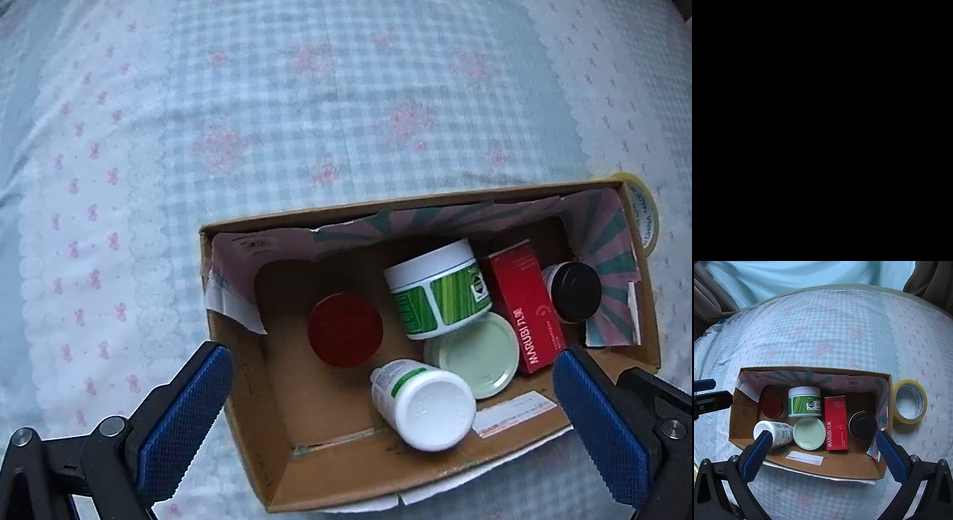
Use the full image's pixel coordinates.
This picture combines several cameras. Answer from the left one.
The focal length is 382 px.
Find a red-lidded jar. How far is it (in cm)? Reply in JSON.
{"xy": [346, 330], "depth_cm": 25.7}
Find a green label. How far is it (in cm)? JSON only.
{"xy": [438, 293], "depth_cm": 25.2}
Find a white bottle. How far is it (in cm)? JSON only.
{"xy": [425, 404], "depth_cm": 19.9}
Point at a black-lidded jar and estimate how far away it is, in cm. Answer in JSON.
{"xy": [578, 290], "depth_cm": 29.9}
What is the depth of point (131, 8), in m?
0.30
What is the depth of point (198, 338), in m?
0.27
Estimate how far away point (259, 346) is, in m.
0.26
